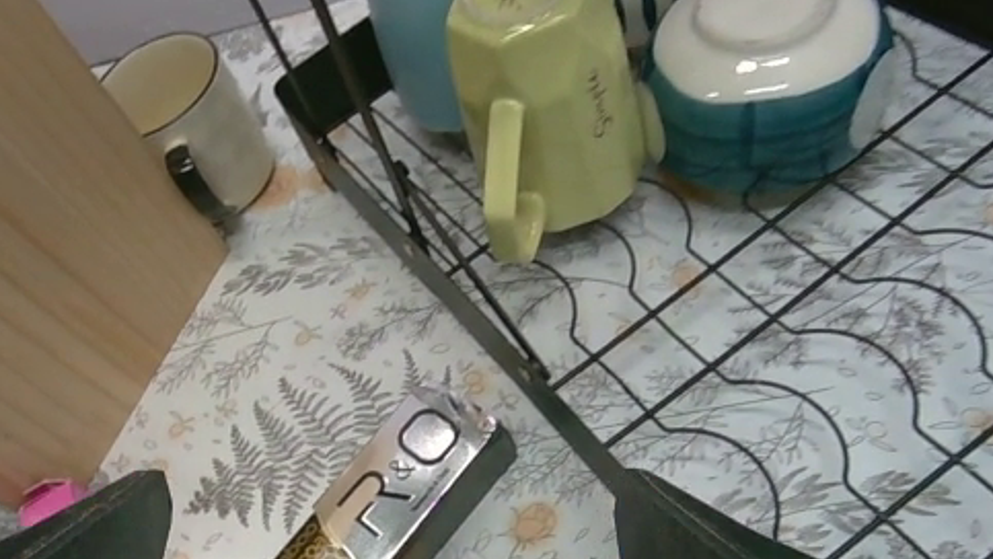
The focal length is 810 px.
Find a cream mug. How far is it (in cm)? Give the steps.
Pixel: (173, 85)
Edges: (144, 46), (255, 197)
Size in the image = √((255 − 144)² + (197 − 46)²) = 187 px
Physical size ≈ 11.2 cm
Depth = focal length × physical size ÷ size in the image = 810 × 11.2 ÷ 187 = 48.5 cm
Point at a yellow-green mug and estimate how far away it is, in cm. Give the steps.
Pixel: (539, 54)
Edges: (466, 117), (631, 82)
Size in the image = √((631 − 466)² + (117 − 82)²) = 169 px
Physical size ≈ 7.4 cm
Depth = focal length × physical size ÷ size in the image = 810 × 7.4 ÷ 169 = 35.5 cm
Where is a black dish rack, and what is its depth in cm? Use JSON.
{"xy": [580, 373], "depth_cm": 39.2}
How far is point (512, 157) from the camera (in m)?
0.34
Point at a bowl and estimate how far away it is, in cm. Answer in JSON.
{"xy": [771, 60], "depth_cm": 34.2}
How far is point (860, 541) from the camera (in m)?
0.32
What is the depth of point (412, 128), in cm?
50.8
